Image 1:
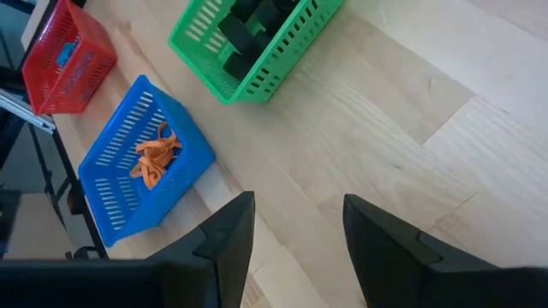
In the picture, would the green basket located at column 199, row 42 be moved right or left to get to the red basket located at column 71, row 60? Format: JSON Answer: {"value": "left"}
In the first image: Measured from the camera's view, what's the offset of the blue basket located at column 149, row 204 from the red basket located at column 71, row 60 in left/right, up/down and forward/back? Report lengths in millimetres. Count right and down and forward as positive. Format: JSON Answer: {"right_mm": 150, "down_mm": 176, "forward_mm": -98}
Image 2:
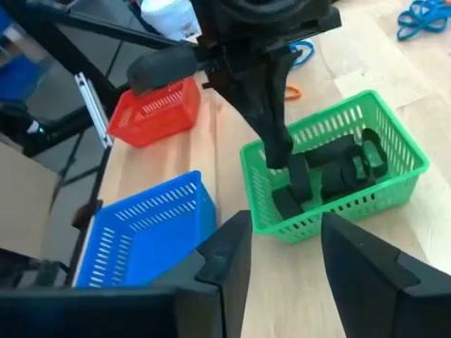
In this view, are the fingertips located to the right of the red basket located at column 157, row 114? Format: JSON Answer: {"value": true}
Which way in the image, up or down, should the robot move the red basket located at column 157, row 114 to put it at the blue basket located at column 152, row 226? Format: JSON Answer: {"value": "down"}
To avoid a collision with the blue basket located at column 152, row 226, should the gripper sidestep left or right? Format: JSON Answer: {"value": "right"}
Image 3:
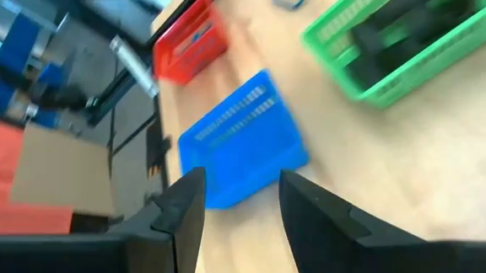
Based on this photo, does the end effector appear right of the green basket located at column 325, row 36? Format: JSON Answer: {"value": false}
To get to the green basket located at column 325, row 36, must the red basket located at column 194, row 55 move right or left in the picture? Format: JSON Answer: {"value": "right"}
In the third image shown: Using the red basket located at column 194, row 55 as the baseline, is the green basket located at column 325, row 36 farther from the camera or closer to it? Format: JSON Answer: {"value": "closer"}
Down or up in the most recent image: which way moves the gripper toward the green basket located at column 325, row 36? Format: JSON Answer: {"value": "up"}
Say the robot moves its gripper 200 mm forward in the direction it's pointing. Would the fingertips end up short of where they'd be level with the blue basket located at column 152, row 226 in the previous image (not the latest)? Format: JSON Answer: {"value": true}
